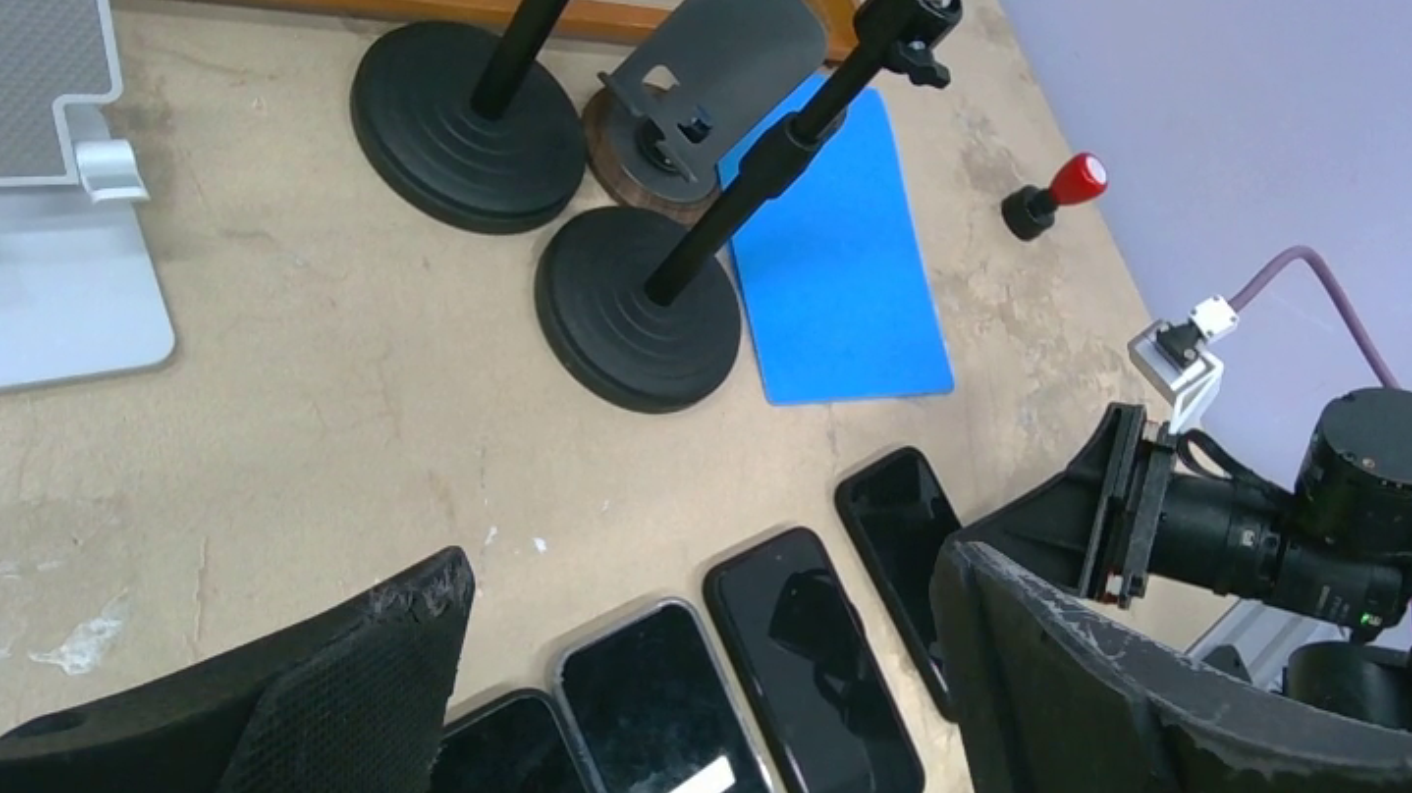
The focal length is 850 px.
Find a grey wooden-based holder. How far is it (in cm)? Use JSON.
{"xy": [735, 44], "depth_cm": 40.8}
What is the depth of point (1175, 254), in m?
0.791
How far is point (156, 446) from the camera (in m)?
0.296
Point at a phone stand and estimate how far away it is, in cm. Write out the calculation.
Location: (464, 112)
Endpoints: (360, 66), (563, 89)
Apparent span = sqrt((563 - 360)^2 + (89 - 66)^2) = 204 px
Physical span ≈ 9.6 cm
Distance = focal length * physical span / apparent span = 850 * 9.6 / 204 = 40.0 cm
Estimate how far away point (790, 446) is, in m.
0.467
